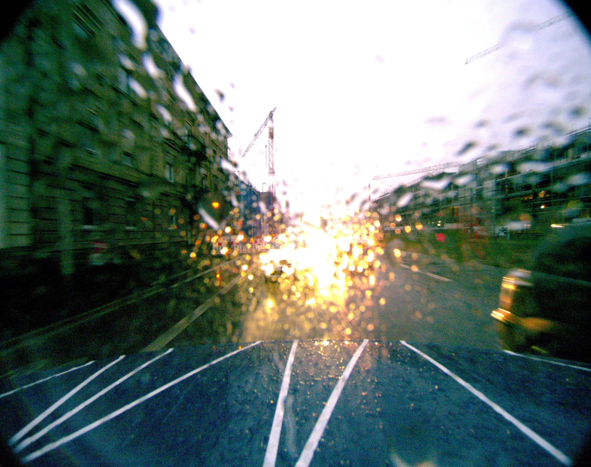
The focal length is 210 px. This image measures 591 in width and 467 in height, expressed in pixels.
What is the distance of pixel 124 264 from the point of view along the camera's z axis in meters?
10.4

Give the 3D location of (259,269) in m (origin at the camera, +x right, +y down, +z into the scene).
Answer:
(-2.79, 2.52, 15.39)

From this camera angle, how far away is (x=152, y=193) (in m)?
13.4

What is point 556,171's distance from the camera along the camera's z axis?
39.8 metres

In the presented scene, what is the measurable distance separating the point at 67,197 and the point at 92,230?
73.4 inches

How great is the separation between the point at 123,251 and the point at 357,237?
40.0ft

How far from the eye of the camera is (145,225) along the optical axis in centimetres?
1280

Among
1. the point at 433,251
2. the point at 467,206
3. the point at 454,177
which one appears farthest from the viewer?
the point at 454,177

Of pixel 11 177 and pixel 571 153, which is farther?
pixel 571 153

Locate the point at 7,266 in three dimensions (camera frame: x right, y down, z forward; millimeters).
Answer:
(-9432, 992, 6764)

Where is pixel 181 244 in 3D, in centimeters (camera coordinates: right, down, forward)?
(-912, 68, 1640)

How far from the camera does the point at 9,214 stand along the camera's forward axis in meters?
6.84

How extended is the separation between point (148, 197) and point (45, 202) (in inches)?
215

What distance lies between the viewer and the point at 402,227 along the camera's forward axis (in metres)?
79.9

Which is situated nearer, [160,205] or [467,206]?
[160,205]

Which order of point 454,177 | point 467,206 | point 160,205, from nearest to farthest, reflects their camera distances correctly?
point 160,205, point 467,206, point 454,177

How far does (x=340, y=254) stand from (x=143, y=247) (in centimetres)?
1170

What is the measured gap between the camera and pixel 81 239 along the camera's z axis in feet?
29.6

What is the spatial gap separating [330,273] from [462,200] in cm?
6931

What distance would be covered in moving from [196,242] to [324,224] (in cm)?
3380

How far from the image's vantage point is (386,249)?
14.5 m

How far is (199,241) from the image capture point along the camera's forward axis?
64.2 ft

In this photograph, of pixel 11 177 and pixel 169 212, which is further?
pixel 169 212
